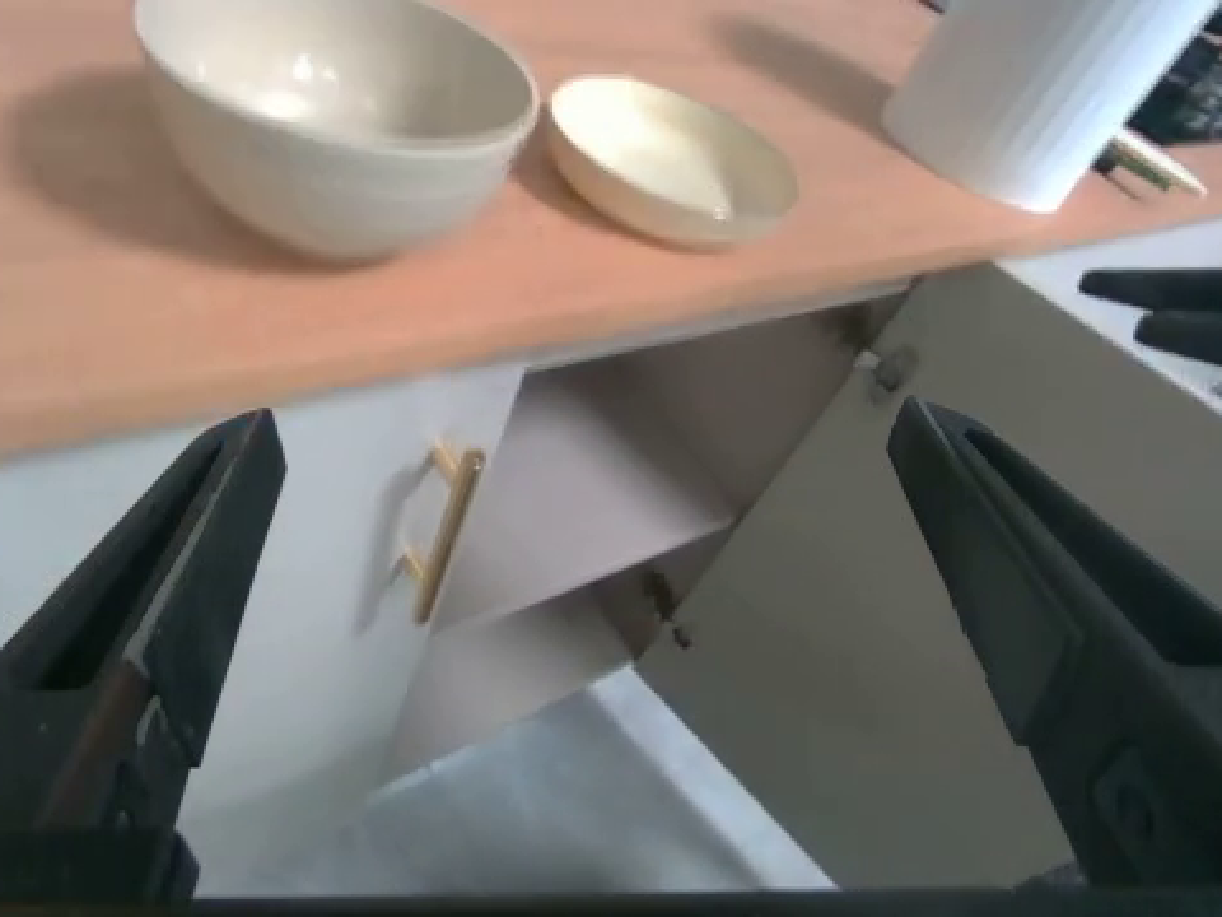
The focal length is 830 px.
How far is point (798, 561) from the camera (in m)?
0.796
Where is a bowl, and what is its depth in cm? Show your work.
Location: (675, 169)
Edge pixels: (553, 121), (783, 213)
Span in pixels = sqrt((783 - 553)^2 + (213 - 121)^2) = 248 px
Real span ≈ 13.5 cm
Distance = focal length * real span / span in pixels = 830 * 13.5 / 248 = 45.2 cm
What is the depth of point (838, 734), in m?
0.838
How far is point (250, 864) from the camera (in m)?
0.786
